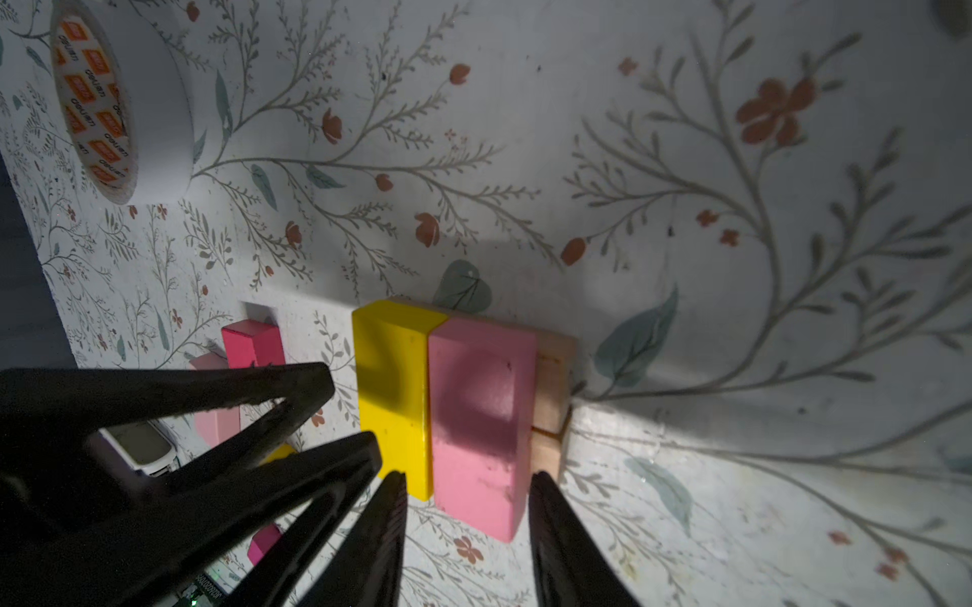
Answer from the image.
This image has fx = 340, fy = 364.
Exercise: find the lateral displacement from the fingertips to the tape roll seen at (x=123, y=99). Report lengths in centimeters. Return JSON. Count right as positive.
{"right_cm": -15.8}
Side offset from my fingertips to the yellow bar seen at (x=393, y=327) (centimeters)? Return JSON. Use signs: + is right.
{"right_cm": -2.2}
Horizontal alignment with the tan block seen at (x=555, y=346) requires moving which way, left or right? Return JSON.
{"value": "right"}
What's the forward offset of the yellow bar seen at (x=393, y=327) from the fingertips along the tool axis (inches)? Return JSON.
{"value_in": 1.1}
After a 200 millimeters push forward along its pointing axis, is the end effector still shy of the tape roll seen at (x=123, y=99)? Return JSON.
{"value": false}
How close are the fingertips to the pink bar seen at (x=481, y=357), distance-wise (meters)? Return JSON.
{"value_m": 0.036}
